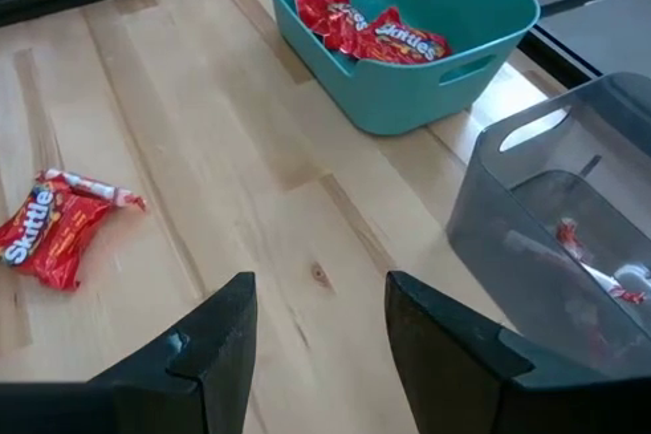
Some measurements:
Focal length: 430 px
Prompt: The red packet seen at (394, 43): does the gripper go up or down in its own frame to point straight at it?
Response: up

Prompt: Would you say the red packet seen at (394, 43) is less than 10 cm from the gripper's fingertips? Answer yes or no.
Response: no

